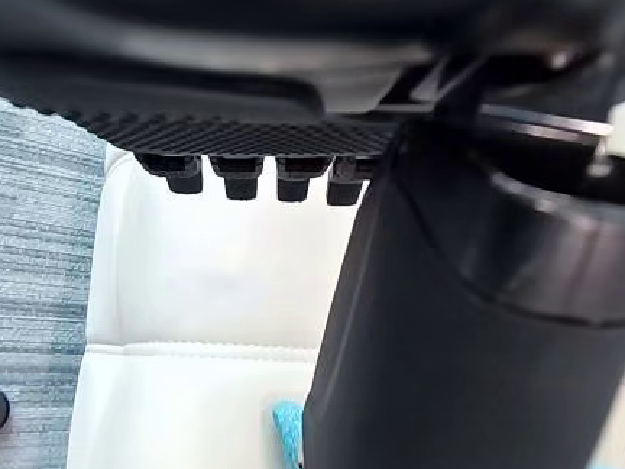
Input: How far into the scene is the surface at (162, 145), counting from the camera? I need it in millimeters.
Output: Around 81 mm.
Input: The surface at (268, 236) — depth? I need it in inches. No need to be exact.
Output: Around 11 in.
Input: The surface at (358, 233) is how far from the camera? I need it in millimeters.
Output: Around 67 mm.
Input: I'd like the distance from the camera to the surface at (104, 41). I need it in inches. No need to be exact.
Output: Around 2 in.
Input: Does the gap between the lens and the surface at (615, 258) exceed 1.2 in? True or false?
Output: True.
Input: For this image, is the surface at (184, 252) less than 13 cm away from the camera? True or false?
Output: False.
